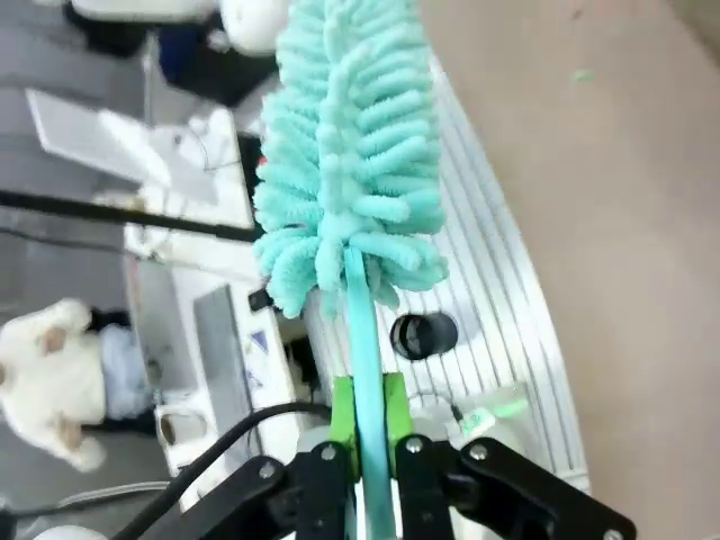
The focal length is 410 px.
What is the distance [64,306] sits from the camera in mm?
1172

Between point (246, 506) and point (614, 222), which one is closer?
point (246, 506)

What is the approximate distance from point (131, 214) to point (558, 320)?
50.8cm

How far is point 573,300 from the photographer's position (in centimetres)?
46.0

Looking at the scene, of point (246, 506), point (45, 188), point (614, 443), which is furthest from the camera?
point (45, 188)

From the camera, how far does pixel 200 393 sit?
89.7 cm

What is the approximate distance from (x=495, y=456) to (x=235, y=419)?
0.82 meters

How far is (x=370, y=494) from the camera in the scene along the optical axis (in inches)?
4.89

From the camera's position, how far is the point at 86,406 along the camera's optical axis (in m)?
1.15

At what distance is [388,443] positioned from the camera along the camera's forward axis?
0.430ft

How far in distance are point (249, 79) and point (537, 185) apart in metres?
1.99

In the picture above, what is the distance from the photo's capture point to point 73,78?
2486 millimetres

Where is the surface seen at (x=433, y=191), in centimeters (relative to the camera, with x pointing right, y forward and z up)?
(3.2, 17.6, 3.8)

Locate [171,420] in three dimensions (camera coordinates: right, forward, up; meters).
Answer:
(-0.444, 0.840, -0.334)

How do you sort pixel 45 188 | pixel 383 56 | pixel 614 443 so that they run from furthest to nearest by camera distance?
pixel 45 188 > pixel 614 443 > pixel 383 56

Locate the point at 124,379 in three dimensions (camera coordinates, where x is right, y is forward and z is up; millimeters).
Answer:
(-793, 1173, -342)

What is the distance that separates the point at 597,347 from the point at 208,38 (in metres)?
2.06

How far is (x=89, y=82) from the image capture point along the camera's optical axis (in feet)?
8.61

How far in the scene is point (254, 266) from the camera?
2.684 ft

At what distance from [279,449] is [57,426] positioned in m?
0.94

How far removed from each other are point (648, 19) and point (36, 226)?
2.90 meters

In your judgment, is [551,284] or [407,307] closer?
[551,284]

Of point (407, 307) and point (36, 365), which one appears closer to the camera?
point (407, 307)
